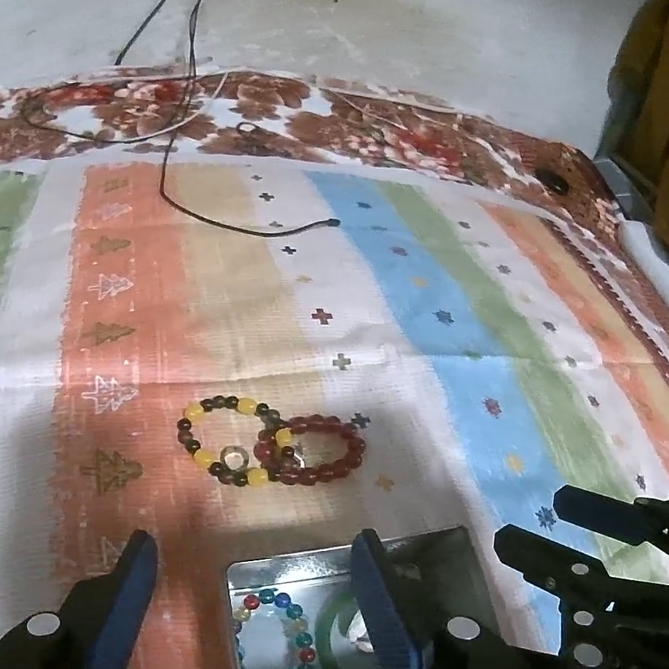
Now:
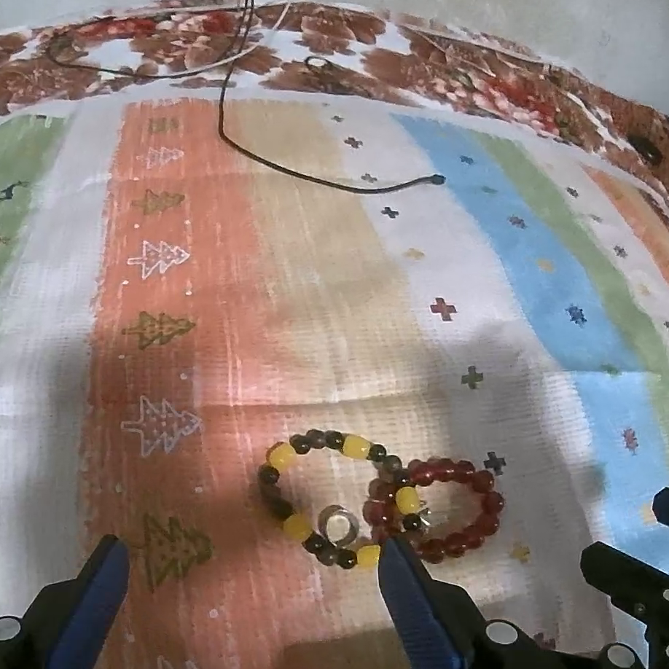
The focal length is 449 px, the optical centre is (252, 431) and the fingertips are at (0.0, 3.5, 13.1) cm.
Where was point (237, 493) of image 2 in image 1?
[161, 437]
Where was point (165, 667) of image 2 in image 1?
[106, 544]
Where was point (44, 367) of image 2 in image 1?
[27, 357]
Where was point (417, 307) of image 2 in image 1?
[301, 315]
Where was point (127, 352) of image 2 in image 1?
[87, 347]
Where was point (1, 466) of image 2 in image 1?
out of view
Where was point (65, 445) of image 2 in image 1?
[41, 407]
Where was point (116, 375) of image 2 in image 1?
[78, 362]
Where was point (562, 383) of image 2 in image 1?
[419, 363]
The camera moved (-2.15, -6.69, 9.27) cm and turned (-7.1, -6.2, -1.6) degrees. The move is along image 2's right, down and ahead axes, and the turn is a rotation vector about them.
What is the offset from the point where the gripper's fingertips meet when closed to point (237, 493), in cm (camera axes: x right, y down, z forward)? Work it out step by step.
Match in image 1: (161, 437)
Lens distortion: small
Corrected for the turn = (161, 437) rotated by (7.1, 6.2, 1.6) degrees = (211, 380)
Shift in y = 380 - 493 = -113 px
Pixels from centre = 380 - 431 = -51 px
Depth = (focal length * move down - pixels from centre * move ahead) / shift = (449 * (-6.69) - (-51) * 9.27) / (-113) = (-3003.81 - (-472.77)) / (-113) = -2531.04 / (-113) = 22.4 cm
Right of the camera = (x - centre x) * depth / focal length = (237 - 252) * 22.4 / 449 = -0.7 cm
Down from the camera = (y - centre y) * depth / focal length = (493 - 431) * 22.4 / 449 = 3.1 cm
From the fingertips = (right, down, depth) - fingertips = (-0.7, 3.1, 22.4) - (0.0, 3.5, 13.1) = (-0.7, -0.4, 9.3) cm
Between the fingers? no
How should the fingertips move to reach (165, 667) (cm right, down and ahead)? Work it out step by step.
Match in image 1: (106, 544)
Lens distortion: too large to triangulate
Estimated depth ≈ 17.5 cm
Right of the camera ≈ -3.8 cm
Down from the camera ≈ 10.3 cm
From the fingertips = (right, down, depth) - fingertips = (-3.8, 10.3, 17.5) - (0.0, 3.5, 13.1) = (-3.8, 6.8, 4.4) cm
Between the fingers? no
